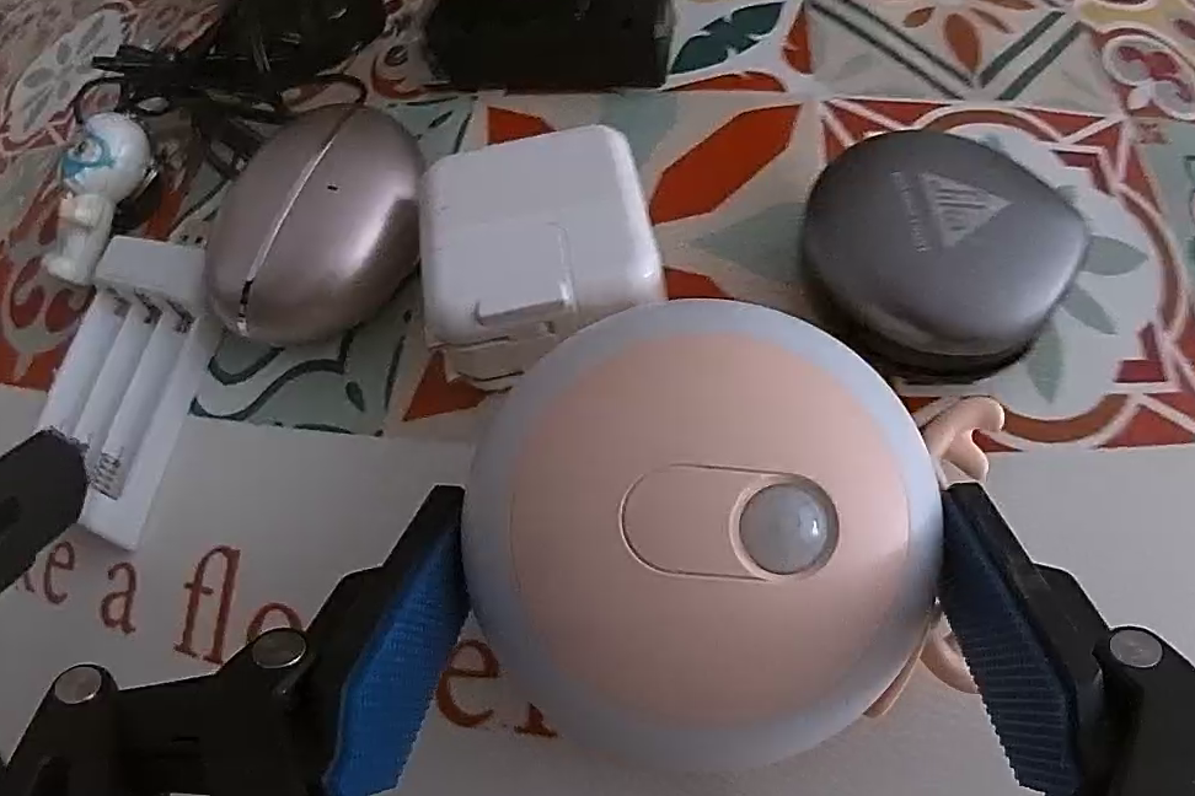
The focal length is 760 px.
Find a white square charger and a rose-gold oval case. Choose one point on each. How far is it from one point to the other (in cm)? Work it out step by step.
White square charger: at (541, 240), depth ≈ 13.6 cm
Rose-gold oval case: at (314, 227), depth ≈ 14.5 cm
Gap in the image plane ≈ 5.3 cm
Depth gap = 14.5 - 13.6 = 0.9 cm
Total distance = √(gap in the image plane² + depth gap²) = √(5.3² + 0.9²) = 5.4 cm
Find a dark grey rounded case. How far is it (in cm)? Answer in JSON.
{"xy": [941, 240], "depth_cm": 13.5}
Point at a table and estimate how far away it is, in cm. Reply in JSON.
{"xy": [1125, 569], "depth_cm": 12.6}
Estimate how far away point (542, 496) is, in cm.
9.5
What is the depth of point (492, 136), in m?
0.192
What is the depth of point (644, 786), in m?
0.111
